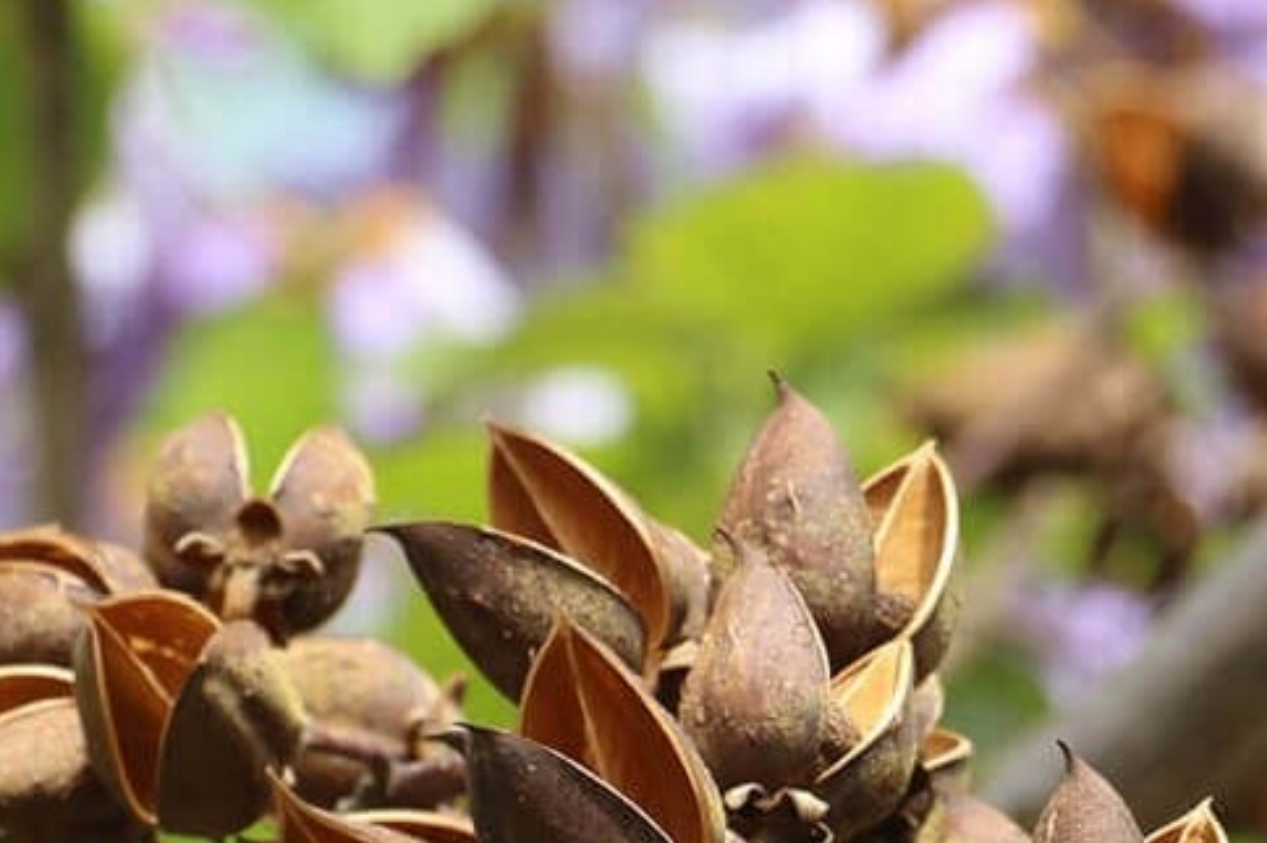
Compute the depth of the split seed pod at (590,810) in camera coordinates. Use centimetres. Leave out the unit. 55.4
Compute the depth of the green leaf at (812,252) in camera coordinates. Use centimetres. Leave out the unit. 105.2
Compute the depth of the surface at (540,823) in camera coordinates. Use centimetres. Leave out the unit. 55.3
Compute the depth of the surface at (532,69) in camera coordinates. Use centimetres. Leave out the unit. 141.5
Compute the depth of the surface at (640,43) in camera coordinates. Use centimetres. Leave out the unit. 138.4
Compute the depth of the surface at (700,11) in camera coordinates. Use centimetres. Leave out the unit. 134.3
